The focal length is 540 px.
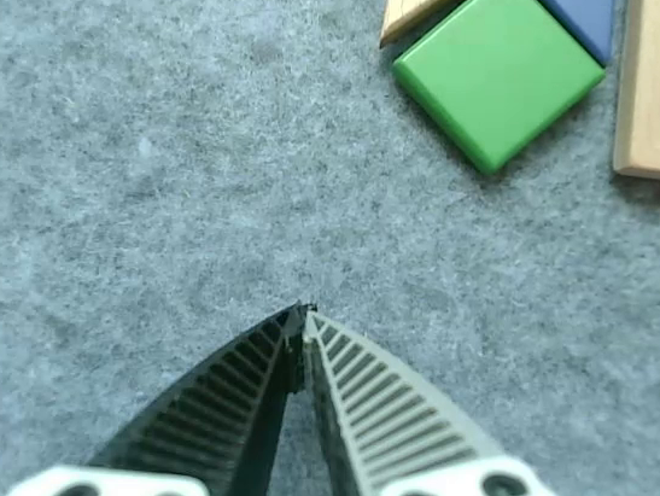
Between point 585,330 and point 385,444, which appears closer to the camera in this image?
point 385,444

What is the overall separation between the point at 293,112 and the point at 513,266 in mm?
66

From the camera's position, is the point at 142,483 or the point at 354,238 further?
the point at 354,238

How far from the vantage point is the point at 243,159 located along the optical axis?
0.449 ft

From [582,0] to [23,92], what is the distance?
14.0 cm

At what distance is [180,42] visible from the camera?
140 millimetres

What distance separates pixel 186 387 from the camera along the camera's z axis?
3.85 inches

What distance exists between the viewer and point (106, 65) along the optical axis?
0.460 feet

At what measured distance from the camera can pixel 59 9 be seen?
142 mm

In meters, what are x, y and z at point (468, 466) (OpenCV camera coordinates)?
(0.019, 0.030, 0.076)

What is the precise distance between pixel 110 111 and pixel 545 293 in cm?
11.7

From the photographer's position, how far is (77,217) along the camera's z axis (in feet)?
0.453

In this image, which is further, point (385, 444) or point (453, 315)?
point (453, 315)

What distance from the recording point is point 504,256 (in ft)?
0.433

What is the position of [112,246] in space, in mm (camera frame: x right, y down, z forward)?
(-55, 0, 137)

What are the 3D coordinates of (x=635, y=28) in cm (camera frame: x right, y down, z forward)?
(7.1, -5.1, 12.7)

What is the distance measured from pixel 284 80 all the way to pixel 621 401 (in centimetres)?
11.2

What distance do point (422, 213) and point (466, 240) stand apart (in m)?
0.012

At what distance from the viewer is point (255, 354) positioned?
109mm

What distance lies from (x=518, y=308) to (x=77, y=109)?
0.397 ft

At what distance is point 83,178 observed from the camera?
0.455 ft
